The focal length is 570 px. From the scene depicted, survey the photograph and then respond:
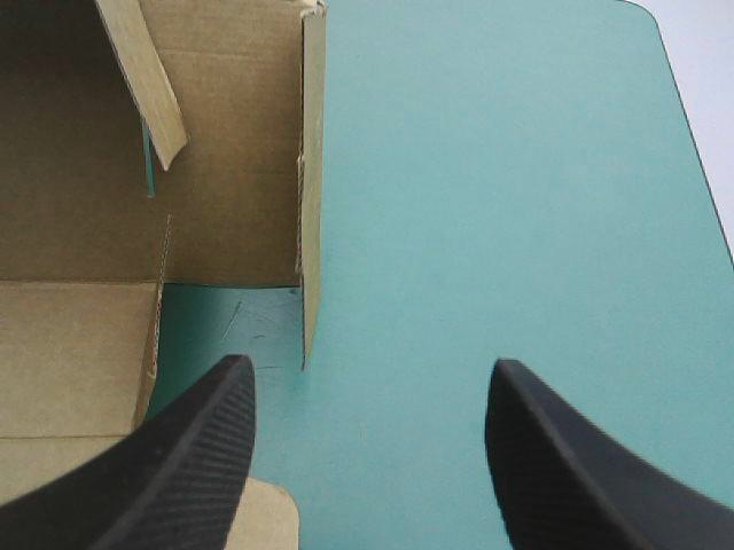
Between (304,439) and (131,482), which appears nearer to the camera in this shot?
(131,482)

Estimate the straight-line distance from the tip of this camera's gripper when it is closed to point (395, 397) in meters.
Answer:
0.25

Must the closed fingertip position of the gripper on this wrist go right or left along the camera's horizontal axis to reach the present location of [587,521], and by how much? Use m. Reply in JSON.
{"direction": "right", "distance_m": 0.027}

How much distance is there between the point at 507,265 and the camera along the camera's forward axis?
1.385ft

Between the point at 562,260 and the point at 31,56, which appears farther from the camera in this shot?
the point at 562,260

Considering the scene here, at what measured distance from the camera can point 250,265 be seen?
0.38 metres

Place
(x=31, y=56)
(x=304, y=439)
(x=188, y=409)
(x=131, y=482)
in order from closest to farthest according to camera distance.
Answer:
(x=131, y=482) < (x=188, y=409) < (x=31, y=56) < (x=304, y=439)

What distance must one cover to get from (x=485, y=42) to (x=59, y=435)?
0.48 m

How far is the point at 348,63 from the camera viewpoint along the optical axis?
0.52m

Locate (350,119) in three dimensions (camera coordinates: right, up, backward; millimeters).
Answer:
(-13, 110, -482)

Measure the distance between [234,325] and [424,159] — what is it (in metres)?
0.21

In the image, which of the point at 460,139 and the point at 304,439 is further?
the point at 460,139

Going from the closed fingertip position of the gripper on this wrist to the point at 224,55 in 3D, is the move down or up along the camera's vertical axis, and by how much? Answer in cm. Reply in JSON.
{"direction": "up", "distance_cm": 12.3}

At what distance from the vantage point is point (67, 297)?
0.36m

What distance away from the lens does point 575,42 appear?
57.0cm

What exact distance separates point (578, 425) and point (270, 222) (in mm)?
274

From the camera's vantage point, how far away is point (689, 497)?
73 mm

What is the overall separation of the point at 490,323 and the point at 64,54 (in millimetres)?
298

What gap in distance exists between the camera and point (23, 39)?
0.854 ft

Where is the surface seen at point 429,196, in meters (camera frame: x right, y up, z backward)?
(0.050, 0.041, -0.448)

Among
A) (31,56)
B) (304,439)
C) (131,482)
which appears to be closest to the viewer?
(131,482)

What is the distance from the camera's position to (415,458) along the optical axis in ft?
1.12

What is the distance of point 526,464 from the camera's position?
3.85 inches

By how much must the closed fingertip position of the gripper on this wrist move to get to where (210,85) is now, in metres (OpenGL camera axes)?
(-0.077, 0.112, -0.156)

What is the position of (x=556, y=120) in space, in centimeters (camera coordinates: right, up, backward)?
(17.0, 11.4, -50.8)

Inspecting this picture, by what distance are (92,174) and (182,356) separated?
0.405 feet

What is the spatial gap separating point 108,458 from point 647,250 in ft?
1.46
